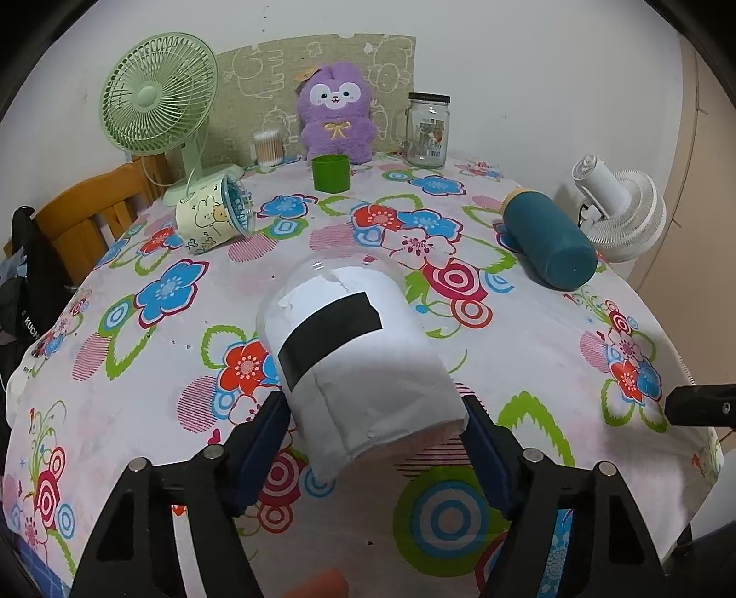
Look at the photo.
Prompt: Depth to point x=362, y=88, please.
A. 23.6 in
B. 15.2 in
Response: B

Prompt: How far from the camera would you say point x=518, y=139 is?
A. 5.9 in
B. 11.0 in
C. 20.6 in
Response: C

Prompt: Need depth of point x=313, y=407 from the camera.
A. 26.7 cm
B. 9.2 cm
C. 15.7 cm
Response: B

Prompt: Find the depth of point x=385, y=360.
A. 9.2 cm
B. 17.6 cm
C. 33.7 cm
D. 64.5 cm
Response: A

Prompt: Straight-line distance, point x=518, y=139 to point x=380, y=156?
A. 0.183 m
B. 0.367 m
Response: B

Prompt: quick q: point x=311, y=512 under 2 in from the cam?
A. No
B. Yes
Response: A

